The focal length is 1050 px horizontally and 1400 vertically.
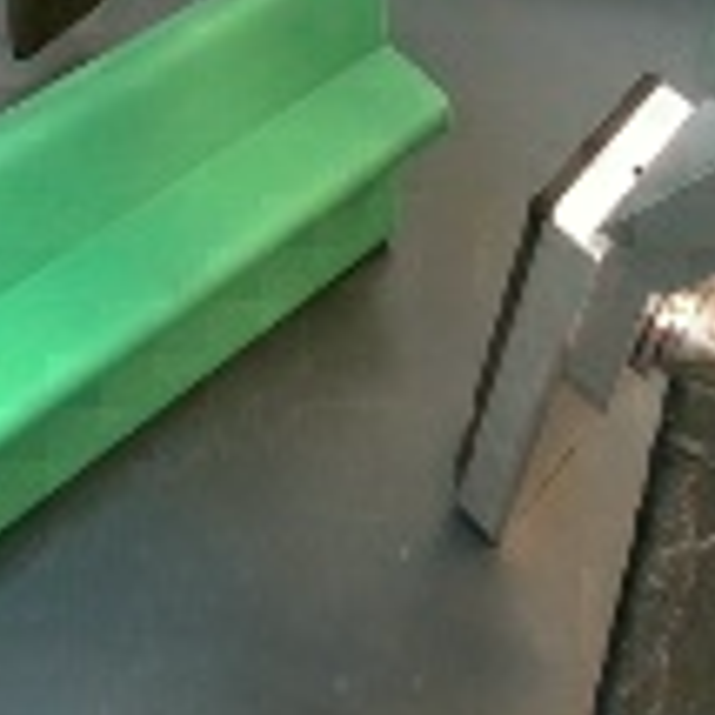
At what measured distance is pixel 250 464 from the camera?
0.133 meters

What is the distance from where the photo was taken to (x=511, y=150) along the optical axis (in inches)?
6.81

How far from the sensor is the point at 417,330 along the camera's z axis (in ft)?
0.491

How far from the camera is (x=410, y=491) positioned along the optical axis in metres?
0.135

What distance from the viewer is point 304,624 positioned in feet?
0.402

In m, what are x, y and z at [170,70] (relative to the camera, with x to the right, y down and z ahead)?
(-0.022, -0.025, 0.122)

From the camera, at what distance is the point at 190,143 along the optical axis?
0.412ft

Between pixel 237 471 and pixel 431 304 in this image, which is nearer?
pixel 237 471

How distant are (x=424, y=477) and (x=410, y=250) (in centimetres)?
3.2

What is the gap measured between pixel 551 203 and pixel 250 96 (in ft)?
0.127

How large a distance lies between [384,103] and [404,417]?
0.031m

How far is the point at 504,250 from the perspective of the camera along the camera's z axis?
0.527ft

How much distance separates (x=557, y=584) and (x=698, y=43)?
95 mm

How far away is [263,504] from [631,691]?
0.159 ft

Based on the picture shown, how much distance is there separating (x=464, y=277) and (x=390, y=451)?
0.091 ft

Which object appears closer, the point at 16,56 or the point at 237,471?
the point at 237,471

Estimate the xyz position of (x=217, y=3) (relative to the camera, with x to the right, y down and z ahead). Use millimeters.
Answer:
(-17, -32, 127)

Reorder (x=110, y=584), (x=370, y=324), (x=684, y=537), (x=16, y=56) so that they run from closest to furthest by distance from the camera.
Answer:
(x=684, y=537)
(x=110, y=584)
(x=370, y=324)
(x=16, y=56)

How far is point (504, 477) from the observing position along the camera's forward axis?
0.130m

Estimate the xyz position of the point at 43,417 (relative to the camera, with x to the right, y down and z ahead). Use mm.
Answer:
(-33, 5, 108)

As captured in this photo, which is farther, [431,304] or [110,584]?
[431,304]

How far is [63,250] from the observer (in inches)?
4.58

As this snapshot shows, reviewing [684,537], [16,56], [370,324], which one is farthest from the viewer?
[16,56]
